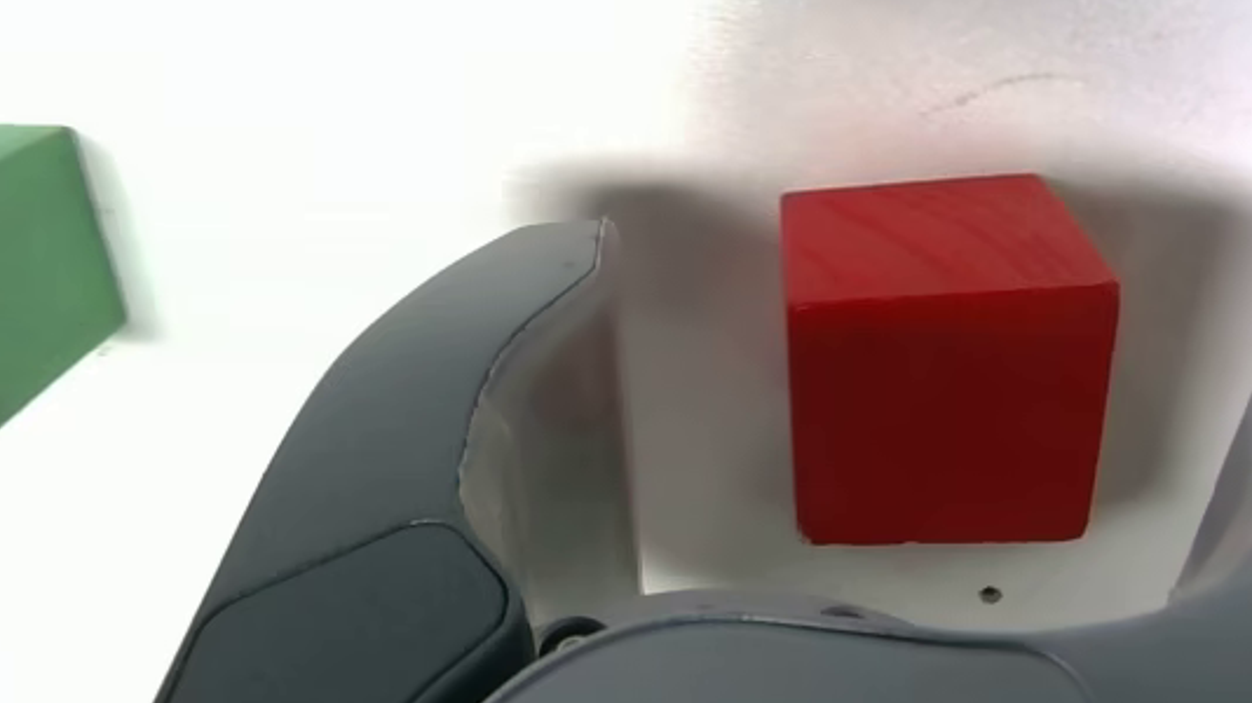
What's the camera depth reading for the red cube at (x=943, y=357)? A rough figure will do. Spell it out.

one hundred thirteen millimetres

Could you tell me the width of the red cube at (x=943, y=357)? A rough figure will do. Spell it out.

forty millimetres

